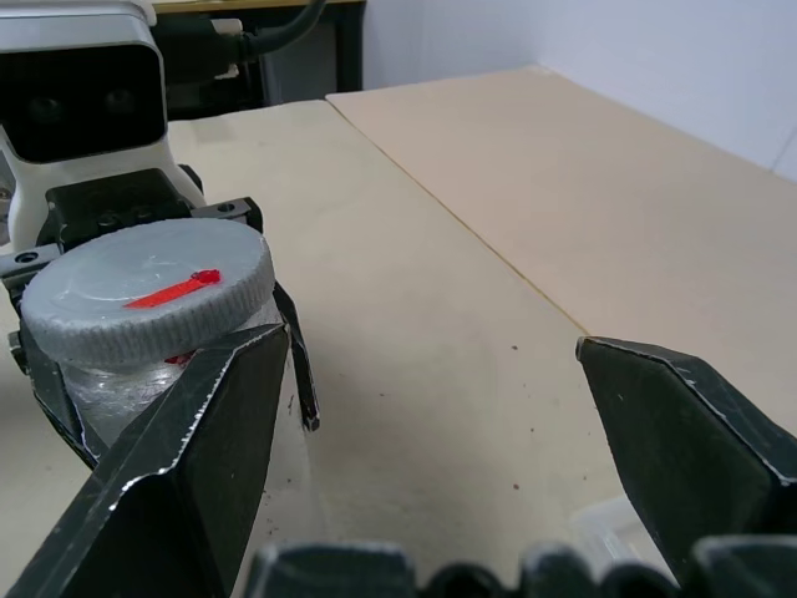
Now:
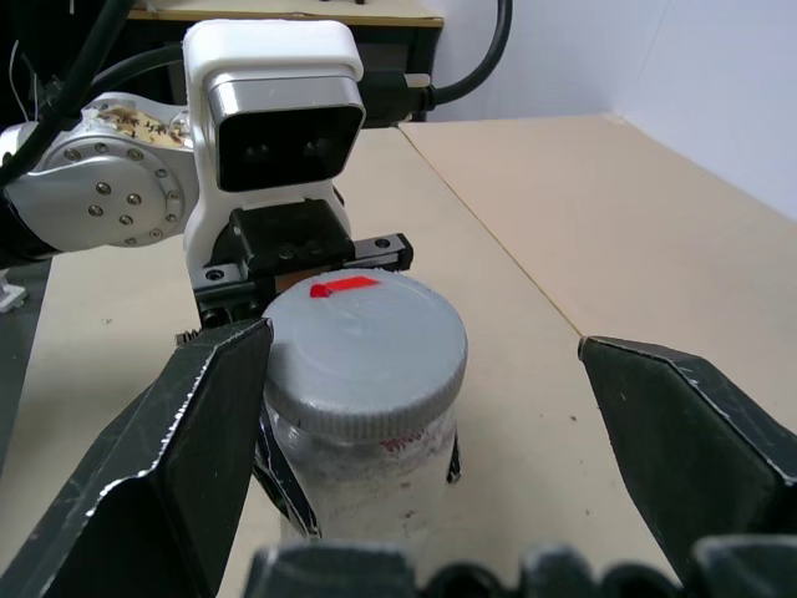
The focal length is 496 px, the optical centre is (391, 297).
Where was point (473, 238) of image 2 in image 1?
[407, 196]
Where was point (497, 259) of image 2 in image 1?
[432, 212]
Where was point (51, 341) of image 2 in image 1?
out of view
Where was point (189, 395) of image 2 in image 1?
on the gripper
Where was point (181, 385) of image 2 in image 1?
on the gripper
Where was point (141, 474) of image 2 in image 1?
on the gripper
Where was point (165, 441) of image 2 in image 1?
on the gripper
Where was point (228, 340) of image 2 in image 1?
on the gripper
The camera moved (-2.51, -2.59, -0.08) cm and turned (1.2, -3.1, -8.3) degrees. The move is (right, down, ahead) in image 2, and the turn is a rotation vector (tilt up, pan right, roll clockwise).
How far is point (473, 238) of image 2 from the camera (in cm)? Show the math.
In image 1: (407, 196)
Lens distortion: small
Without the rotation = (407, 196) rotated by (-1.2, 3.1, 8.3) degrees = (447, 212)
Disparity in x = 447 - 473 = -26 px
Pixels from centre = 447 - 391 = 56 px
Depth = (focal length * move right - pixels from centre * move ahead) / disparity = (496 * (-2.51) - 56 * (-0.08)) / (-26) = (-1244.96 - (-4.48)) / (-26) = -1240.48 / (-26) = 47.7 cm
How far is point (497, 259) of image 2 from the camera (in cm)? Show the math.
In image 1: (432, 212)
Lens distortion: small
Without the rotation = (432, 212) rotated by (-1.2, 3.1, 8.3) degrees = (470, 231)
Disparity in y = 231 - 259 = -28 px
Pixels from centre = 231 - 297 = -66 px
Depth = (focal length * move down - pixels from centre * move ahead) / disparity = (496 * (-2.59) - (-66) * (-0.08)) / (-28) = (-1284.64 - 5.28) / (-28) = -1289.92 / (-28) = 46.1 cm
